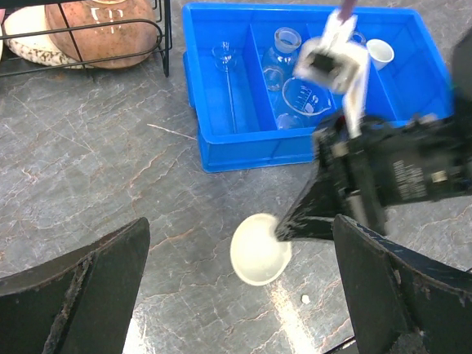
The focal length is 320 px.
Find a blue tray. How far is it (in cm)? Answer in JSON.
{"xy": [256, 152], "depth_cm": 36.7}
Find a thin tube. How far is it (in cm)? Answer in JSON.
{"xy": [227, 70], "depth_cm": 45.4}
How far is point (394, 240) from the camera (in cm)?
41.3
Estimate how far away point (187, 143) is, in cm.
41.1
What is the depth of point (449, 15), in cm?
62.1
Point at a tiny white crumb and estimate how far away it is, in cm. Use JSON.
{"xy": [306, 298], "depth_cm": 36.5}
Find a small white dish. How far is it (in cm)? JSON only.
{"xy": [261, 249], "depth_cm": 30.0}
